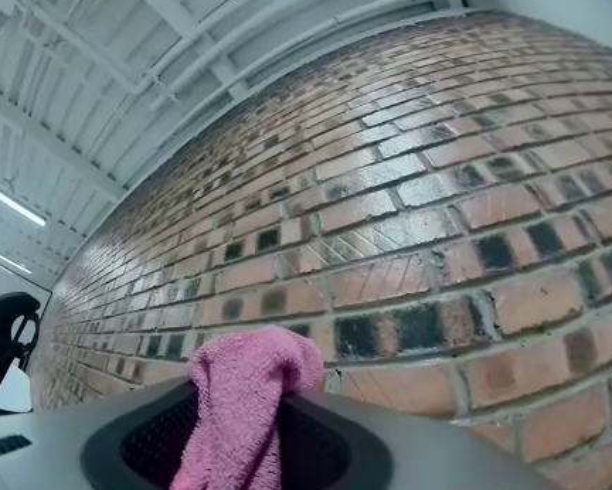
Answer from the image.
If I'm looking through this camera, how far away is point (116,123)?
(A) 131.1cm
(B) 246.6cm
(A)
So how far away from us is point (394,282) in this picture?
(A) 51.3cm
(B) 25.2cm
(B)
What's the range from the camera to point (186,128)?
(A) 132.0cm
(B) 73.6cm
(A)
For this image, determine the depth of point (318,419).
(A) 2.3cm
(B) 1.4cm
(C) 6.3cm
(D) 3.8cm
(C)
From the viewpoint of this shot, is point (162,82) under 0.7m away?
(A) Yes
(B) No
(B)
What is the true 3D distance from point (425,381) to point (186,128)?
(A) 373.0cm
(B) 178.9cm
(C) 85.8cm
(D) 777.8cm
(B)
